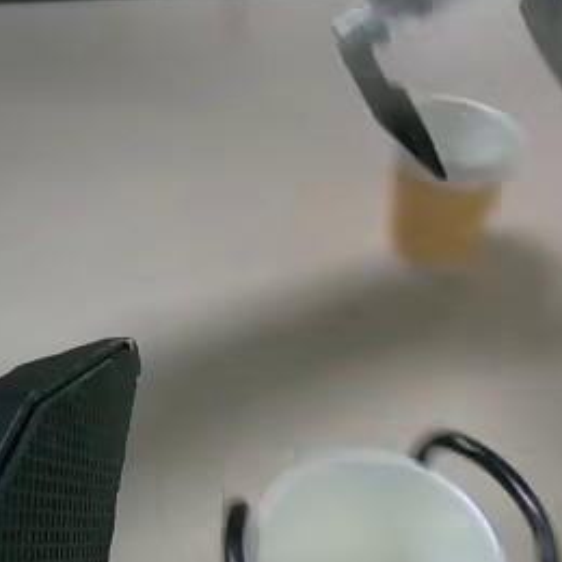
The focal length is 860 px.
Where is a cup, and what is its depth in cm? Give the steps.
Location: (437, 215)
Opposite edges: (413, 260), (480, 105)
Size in pixels = √((480 − 413)² + (260 − 105)²) = 169 px
True size ≈ 9.7 cm
Distance = focal length × true size ÷ size in pixels = 860 × 9.7 ÷ 169 = 49.4 cm
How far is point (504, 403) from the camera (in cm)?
43.5
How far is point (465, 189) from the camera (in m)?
0.471
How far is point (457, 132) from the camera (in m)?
0.485
